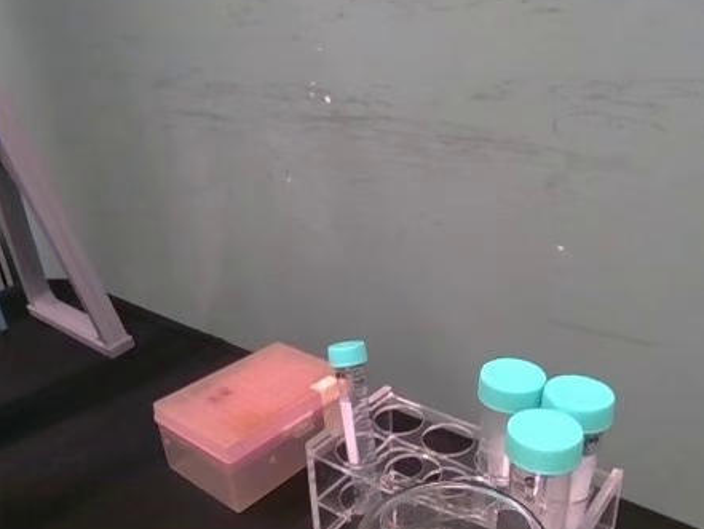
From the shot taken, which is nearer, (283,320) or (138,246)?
(283,320)

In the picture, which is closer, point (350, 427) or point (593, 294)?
point (350, 427)

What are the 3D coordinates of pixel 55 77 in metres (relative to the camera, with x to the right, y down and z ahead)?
(-0.561, -0.352, 1.253)

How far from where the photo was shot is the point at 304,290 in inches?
38.81

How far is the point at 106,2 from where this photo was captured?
1073 mm

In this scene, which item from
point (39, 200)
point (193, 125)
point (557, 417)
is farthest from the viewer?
point (193, 125)

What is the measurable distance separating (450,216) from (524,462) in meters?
0.521

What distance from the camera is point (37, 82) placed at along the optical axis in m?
1.300

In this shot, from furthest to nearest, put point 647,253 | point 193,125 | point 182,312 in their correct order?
point 182,312, point 193,125, point 647,253

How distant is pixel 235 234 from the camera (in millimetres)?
1054

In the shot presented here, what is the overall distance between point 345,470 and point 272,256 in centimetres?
69.1

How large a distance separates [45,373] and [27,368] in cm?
2.1

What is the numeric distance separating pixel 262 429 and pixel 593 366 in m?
0.445

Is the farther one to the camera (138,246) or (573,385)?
(138,246)

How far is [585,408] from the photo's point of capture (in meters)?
0.284

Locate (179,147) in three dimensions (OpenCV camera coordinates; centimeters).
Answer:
(-28.3, -19.1, 107.3)

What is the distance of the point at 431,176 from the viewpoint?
767 mm

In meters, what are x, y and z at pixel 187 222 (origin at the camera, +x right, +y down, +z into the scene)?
(-0.287, -0.071, 1.132)

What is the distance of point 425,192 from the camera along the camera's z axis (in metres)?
0.779

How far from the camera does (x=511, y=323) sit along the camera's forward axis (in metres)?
0.757

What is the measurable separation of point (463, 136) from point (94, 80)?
2.484ft

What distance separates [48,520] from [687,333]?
0.591 m

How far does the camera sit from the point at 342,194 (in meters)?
0.870
